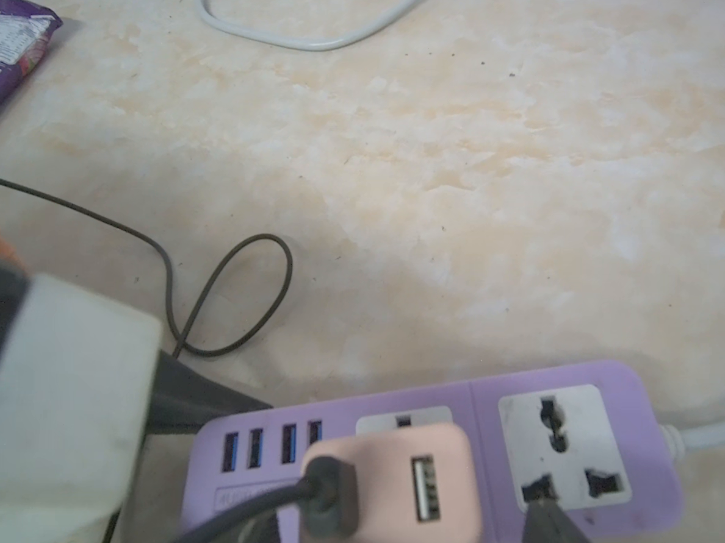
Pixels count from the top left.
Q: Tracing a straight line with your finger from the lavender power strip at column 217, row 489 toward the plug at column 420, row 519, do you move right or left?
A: right
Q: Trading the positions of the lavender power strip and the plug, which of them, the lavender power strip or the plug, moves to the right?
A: the lavender power strip
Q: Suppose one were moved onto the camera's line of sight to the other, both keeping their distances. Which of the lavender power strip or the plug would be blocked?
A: the lavender power strip
